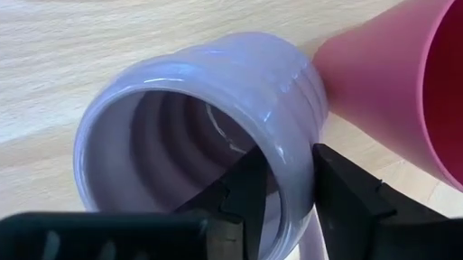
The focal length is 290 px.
Q: how far till the fingertips are even with the ribbed lilac ceramic mug located at (198,143)
(Unit: cm)
A: 3.7
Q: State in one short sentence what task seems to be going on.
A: The gripper seems to be grasping a lilac cup by its rim.
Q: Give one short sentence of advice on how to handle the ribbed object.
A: Grip its rim gently but firmly, and avoid knocking the pink object beside it.
Q: The gripper needs to line up with the ribbed lilac ceramic mug located at (198,143); what side-to-side move does that take, in cm? Count right as positive.
A: -4.4
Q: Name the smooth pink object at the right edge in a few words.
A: A pink cup or similar container
